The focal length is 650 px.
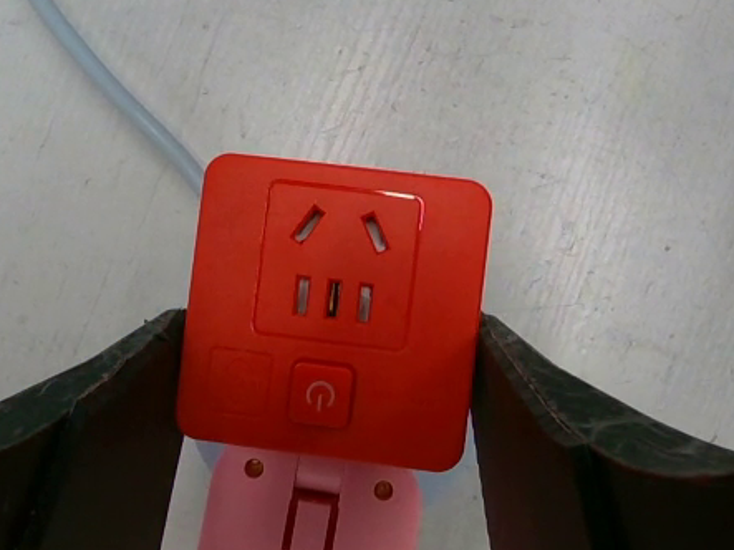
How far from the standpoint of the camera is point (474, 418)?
13.9 centimetres

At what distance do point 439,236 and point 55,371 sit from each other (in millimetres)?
176

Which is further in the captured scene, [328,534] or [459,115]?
[459,115]

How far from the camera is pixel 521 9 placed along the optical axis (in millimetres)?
242

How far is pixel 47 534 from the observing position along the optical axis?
0.079m

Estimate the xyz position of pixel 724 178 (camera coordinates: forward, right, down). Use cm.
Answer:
(24.5, 13.5, -3.7)

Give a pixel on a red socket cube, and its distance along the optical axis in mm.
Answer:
(333,308), 130 mm

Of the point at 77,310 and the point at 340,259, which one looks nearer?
the point at 340,259

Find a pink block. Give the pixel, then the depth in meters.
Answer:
(312, 549), 0.195 meters

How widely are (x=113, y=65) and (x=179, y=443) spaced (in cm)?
16.2

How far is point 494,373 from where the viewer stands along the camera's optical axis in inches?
4.68

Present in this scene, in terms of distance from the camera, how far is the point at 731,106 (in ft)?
0.802

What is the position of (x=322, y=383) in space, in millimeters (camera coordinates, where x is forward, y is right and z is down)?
(128, -9, 21)

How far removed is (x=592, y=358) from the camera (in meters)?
0.245

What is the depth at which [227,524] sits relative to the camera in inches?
7.67

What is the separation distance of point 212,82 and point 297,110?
33 mm

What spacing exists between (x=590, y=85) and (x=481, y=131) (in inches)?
1.77

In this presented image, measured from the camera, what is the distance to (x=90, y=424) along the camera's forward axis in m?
0.091

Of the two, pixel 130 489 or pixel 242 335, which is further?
pixel 242 335
